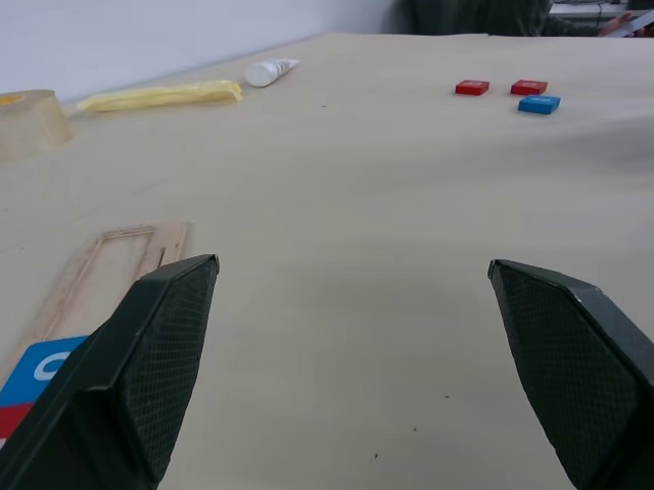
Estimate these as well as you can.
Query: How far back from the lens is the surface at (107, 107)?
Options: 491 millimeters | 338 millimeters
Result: 491 millimeters
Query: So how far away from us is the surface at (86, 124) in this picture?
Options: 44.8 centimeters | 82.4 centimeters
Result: 44.8 centimeters
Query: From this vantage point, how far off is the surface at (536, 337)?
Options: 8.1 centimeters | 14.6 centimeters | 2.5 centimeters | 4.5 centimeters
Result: 8.1 centimeters
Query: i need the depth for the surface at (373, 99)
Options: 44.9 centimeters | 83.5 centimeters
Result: 44.9 centimeters
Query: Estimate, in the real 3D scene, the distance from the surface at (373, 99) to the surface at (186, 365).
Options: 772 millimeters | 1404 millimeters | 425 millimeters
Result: 425 millimeters
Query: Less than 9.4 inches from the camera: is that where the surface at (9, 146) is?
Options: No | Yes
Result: No
